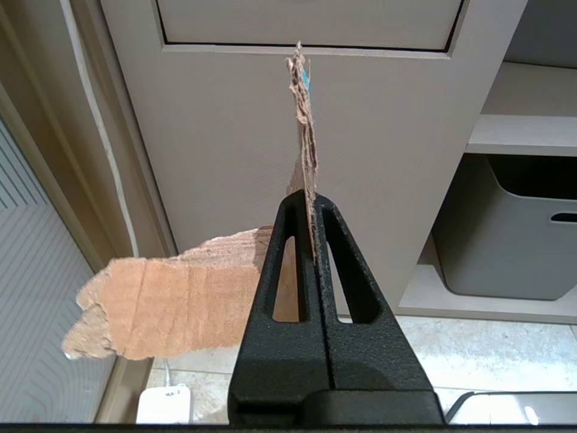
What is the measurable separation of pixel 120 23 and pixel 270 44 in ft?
0.500

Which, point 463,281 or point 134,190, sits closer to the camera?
point 134,190

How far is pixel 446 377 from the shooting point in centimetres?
74.7

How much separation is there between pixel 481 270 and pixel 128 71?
678 millimetres

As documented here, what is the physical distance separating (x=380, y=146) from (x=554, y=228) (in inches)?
14.03

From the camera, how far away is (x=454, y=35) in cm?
39.7

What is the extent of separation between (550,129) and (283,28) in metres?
0.382

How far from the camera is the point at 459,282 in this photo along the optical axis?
796 millimetres

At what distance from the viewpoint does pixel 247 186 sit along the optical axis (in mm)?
557

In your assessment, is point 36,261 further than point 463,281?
No

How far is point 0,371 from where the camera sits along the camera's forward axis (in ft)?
1.279

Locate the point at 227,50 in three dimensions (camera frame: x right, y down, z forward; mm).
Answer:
(-65, -175, 412)

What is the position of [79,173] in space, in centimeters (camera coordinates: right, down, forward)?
(-25.4, -5.3, 46.7)

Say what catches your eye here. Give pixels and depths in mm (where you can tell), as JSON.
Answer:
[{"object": "adapter", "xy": [167, 404], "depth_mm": 653}, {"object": "torn brown cardboard scrap", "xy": [162, 300]}]

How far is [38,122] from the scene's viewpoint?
0.400m

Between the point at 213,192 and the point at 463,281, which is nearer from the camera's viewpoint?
the point at 213,192

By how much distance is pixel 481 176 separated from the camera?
656 millimetres

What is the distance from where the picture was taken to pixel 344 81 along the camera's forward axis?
431mm
